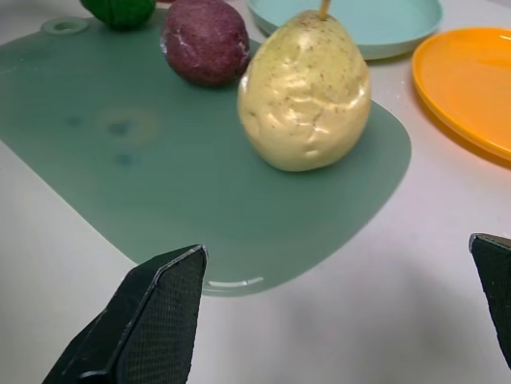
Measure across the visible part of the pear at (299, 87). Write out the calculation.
Physical size ≈ 7.1 cm
Edge pixels: (269, 38), (342, 157)
Size in pixels = sqrt((342 - 269)^2 + (157 - 38)^2) = 140 px
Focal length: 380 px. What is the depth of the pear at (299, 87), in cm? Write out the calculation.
Distance = focal length * physical size / size in pixels = 380 * 7.1 / 140 = 19.3 cm
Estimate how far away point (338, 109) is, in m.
0.189
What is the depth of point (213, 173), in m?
0.230
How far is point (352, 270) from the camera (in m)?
0.196
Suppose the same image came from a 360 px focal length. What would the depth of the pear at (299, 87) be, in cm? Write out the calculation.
Distance = focal length * physical size / size in pixels = 360 * 7.1 / 140 = 18.3 cm
